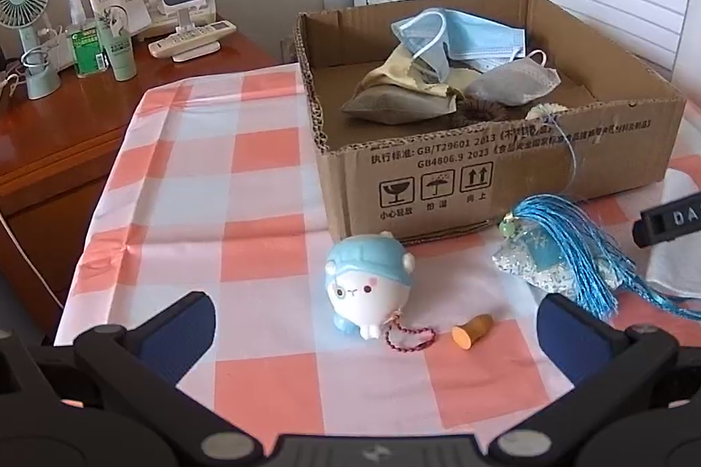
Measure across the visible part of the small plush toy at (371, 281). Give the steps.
True span ≈ 5.2 cm
Edge pixels: (361, 235), (382, 331)
Span in pixels = √((382 − 361)² + (331 − 235)²) = 98 px
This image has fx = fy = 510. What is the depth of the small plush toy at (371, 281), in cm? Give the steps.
Distance from the camera = focal length × true span ÷ span in pixels = 510 × 5.2 ÷ 98 = 27.1 cm
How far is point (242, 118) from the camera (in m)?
0.45
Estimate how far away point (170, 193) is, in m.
0.36
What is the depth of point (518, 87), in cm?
37.6
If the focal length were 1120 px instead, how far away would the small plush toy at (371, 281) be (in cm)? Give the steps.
Distance from the camera = focal length × true span ÷ span in pixels = 1120 × 5.2 ÷ 98 = 59.4 cm
